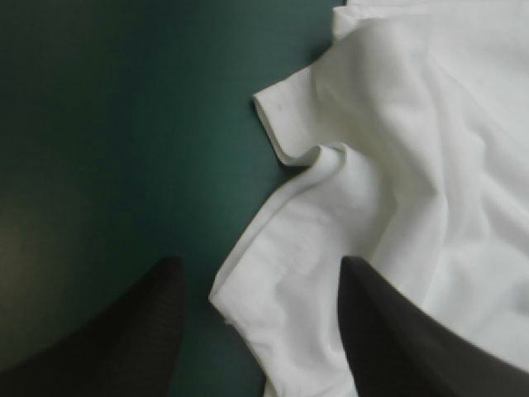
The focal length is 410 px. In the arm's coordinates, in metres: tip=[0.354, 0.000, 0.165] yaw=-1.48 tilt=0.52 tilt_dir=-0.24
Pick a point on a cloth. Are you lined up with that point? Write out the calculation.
Cloth: pixel (407, 120)
Where the gripper would land: (234, 263)
Offset right in the image ≈ 0.073 m
Offset up in the image ≈ 0.063 m
Image right, in the arm's axes = (cos(yaw), sin(yaw)) = (cos(-1.48), sin(-1.48)) = (0.091, -0.996)
Image up, in the arm's axes = (-sin(yaw), cos(yaw)) = (0.996, 0.091)
Move = offset right × image right + offset up × image up = 0.073 × (0.091, -0.996) + 0.063 × (0.996, 0.091) = (0.069, -0.067) m
Target = tip + move = (0.354, 0.000) + (0.069, -0.067) = (0.423, -0.067) m
Length of the move = √(0.069² + (-0.067)²) = 0.096 m
Lined up (within 0.02 m)? 0.096 ≥ 0.02, so no
